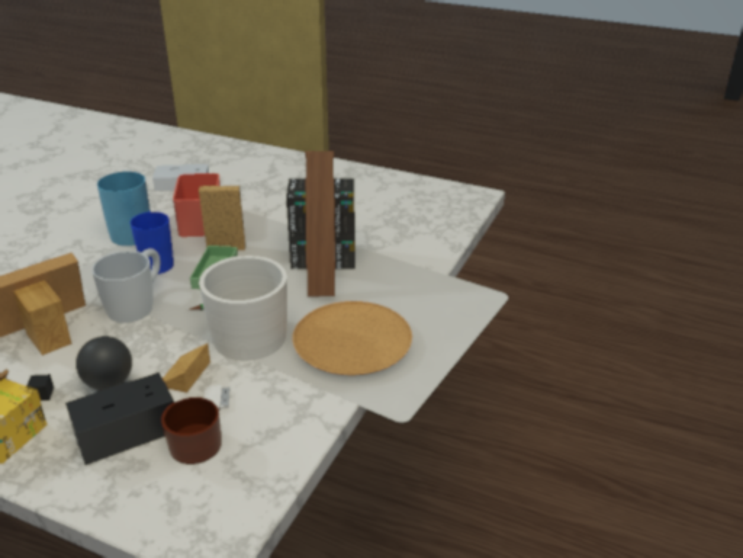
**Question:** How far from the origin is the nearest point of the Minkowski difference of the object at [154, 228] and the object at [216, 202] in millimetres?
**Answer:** roughly 52 millimeters

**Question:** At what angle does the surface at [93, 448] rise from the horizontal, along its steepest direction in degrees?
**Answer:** roughly 90 deg

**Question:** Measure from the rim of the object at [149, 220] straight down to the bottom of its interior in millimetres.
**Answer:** roughly 76 millimeters

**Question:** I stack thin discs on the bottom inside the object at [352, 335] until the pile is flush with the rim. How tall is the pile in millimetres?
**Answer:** roughly 9 millimeters

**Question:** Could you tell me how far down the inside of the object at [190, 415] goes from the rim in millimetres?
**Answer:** roughly 39 millimeters

